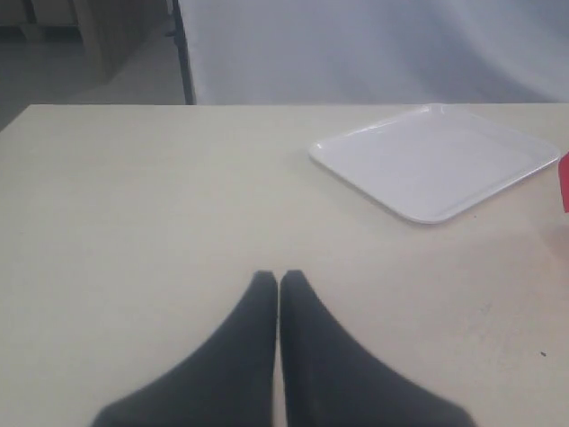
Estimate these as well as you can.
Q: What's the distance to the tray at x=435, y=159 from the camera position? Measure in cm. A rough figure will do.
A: 53 cm
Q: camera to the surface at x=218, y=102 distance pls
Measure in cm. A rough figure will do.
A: 89 cm
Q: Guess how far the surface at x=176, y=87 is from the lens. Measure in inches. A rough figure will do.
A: 93 in
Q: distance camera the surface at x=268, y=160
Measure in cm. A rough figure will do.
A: 54 cm
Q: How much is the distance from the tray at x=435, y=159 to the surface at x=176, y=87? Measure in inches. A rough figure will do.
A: 82 in
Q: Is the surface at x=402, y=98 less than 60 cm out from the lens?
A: no
